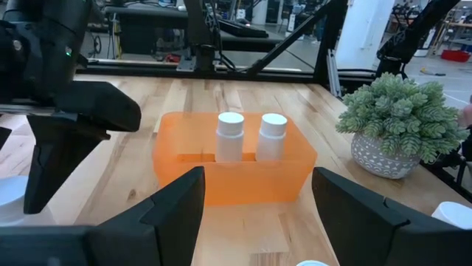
Comparing the bottle located at (230,131) with the orange basket located at (248,181), the object closer to the gripper's fingertips is the orange basket.
To come in line with the gripper, the cap located at (274,120) has to travel across the image to the left.
Looking at the image, the orange basket located at (248,181) is positioned relative to the cap located at (274,120) in this vertical direction: down.
